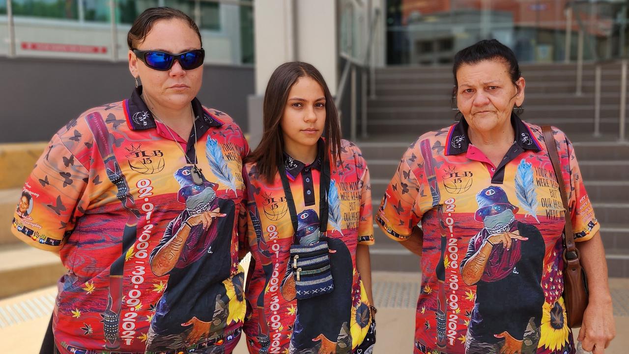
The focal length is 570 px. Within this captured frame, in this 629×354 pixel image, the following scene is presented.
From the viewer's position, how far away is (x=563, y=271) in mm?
1997

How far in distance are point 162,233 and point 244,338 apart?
2.17m

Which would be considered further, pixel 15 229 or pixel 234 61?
pixel 234 61

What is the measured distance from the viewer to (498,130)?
6.64 feet

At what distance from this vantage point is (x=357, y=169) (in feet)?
7.16

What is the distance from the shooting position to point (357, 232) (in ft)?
7.17

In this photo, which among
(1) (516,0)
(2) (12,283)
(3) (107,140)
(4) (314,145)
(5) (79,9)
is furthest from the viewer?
(1) (516,0)

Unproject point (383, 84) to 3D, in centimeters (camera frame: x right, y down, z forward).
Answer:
(106, -143, 889)

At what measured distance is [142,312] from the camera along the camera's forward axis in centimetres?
181

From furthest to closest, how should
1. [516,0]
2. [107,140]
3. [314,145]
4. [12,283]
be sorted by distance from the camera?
[516,0], [12,283], [314,145], [107,140]

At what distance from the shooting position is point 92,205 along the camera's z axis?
1.82m

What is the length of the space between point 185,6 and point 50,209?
7.73 meters

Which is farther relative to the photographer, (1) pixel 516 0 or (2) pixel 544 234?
(1) pixel 516 0

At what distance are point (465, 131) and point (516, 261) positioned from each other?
0.50 meters

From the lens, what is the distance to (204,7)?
912 cm

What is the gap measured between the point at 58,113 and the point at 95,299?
6380 millimetres

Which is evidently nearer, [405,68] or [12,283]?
[12,283]

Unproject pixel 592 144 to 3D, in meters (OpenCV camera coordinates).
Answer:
(2.80, -0.32, 5.75)

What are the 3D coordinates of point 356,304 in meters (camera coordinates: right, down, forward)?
(0.15, 0.46, 2.07)

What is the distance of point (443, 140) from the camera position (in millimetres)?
2078

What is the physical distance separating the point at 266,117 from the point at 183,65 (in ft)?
1.25

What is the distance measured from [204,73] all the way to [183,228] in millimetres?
7354

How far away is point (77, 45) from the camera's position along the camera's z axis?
776cm
